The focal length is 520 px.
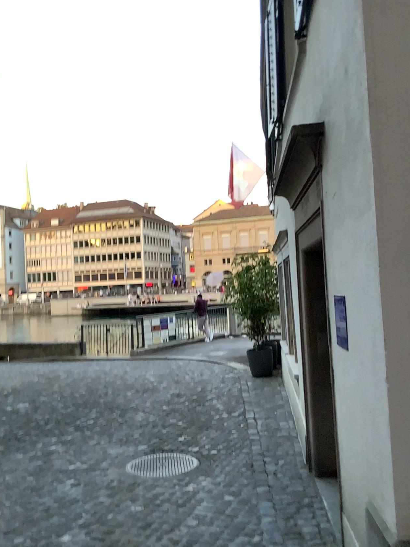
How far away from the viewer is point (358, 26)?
2.03 meters

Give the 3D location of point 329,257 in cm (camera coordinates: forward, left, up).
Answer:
(299, -71, 9)

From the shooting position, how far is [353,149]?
2237mm

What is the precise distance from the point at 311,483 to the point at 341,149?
309 centimetres

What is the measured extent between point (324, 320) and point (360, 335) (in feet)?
6.80

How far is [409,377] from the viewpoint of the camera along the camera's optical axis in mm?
1951

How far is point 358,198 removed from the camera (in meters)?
2.21

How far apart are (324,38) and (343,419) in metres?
2.00

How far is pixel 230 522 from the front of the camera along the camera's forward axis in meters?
3.77

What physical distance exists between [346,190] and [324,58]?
0.91 m

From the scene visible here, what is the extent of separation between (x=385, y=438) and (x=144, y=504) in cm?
253

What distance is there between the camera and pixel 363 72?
201cm

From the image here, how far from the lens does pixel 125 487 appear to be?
4.37m

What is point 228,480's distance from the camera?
4526mm

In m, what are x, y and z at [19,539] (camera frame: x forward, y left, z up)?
(3.56, 1.25, -1.79)

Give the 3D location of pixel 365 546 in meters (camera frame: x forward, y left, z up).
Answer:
(2.24, -0.68, -1.16)

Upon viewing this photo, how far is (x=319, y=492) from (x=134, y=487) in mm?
1510

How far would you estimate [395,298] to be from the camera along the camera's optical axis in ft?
6.49
